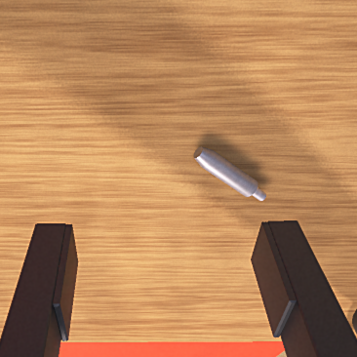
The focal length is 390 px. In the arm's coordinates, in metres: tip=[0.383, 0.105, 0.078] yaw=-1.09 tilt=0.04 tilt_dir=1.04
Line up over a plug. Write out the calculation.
Plug: at (228, 173)
Where the gripper would land: (156, 107)
Gap right in the image ≈ 0.038 m
Gap up in the image ≈ -0.033 m
Image right, in the arm's axes = (cos(yaw), sin(yaw)) = (cos(-1.09), sin(-1.09)) = (0.462, -0.887)
Image up, in the arm's axes = (-sin(yaw), cos(yaw)) = (0.887, 0.462)
Move = gap right * image right + gap up * image up = 0.038 * (0.462, -0.887) + (-0.033) * (0.887, 0.462) = (-0.012, -0.049) m
Goal = tip + move = (0.383, 0.105) + (-0.012, -0.049) = (0.371, 0.056) m
Distance to move = sqrt((-0.012)^2 + (-0.049)^2) = 0.050 m
Lined up before moving (within 0.02 m)? 0.050 >= 0.02, so no
